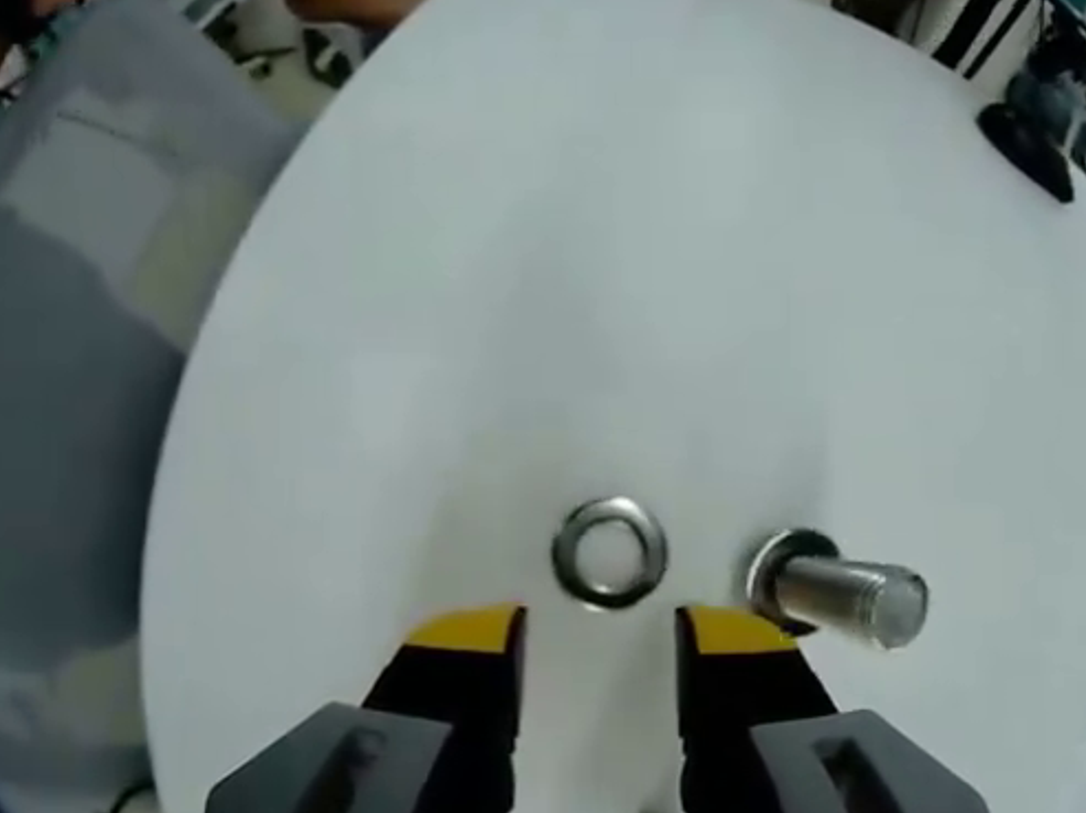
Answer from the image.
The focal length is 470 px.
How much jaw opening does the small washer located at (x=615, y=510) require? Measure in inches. 1.4 in.
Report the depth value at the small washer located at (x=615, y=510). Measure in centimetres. 14.3 cm.
